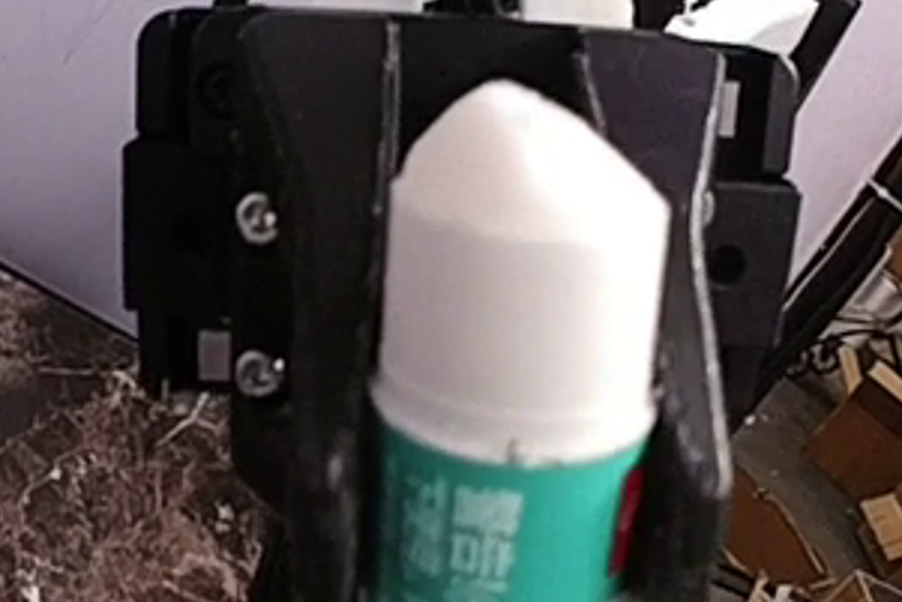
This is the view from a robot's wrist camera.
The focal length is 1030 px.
<question>From the camera, how far is the small white cap @ (525, 226)? A rough figure will do. Tell me briefly.</question>
<answer>It's roughly 3 inches from the lens.</answer>
<question>Is the small white cap @ (525, 226)'s width under 0.3 inches?</question>
<answer>No</answer>
